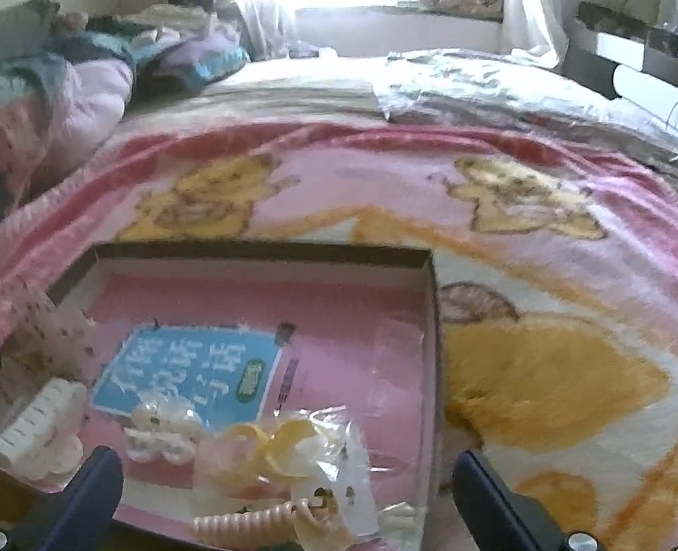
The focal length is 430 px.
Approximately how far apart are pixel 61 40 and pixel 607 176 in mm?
1203

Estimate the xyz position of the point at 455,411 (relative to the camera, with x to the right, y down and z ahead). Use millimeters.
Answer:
(72, 79, 239)

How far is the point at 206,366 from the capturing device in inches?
10.39

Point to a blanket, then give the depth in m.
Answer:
(637, 437), 0.207 m

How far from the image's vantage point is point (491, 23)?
226.5 cm

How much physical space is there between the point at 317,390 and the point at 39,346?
0.196 meters

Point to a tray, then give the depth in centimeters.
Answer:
(433,326), 26.0 centimeters

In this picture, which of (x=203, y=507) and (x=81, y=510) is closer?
(x=81, y=510)

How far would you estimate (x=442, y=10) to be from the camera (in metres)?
2.252

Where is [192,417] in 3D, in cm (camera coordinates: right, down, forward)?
(-8.0, 7.7, 21.4)

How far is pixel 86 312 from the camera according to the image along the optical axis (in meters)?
0.323

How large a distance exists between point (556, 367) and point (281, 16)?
263.6cm

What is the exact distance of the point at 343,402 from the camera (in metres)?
0.241

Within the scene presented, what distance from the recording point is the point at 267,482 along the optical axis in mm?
180

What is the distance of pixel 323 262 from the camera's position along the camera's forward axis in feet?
1.073

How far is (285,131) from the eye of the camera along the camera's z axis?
24.64 inches

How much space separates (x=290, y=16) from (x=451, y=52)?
1.294 m

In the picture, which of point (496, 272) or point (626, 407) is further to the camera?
point (496, 272)

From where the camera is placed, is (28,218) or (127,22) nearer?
(28,218)
